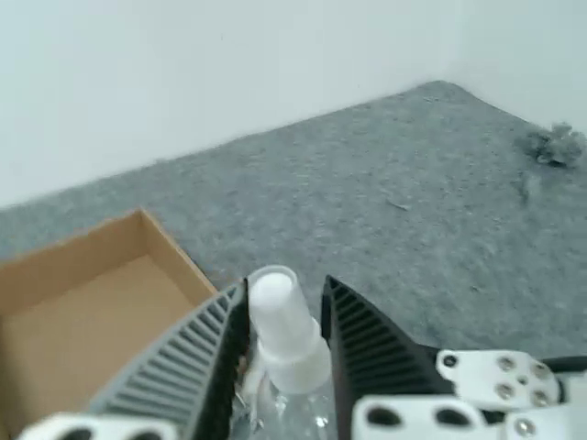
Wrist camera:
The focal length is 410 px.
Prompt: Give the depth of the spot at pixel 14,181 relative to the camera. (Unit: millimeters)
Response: 419 millimeters or so.

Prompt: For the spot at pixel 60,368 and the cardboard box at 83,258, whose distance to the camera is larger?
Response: The farther one is the cardboard box at 83,258.

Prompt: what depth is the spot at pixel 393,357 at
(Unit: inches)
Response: It's 3.6 inches away.

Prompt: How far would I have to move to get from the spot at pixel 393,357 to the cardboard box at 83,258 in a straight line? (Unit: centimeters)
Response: Best guess: 31.8 centimeters.

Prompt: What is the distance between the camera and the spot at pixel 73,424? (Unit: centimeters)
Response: That's 6.8 centimeters.

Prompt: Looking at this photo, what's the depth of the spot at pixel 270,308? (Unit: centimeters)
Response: It's about 12.1 centimeters away.

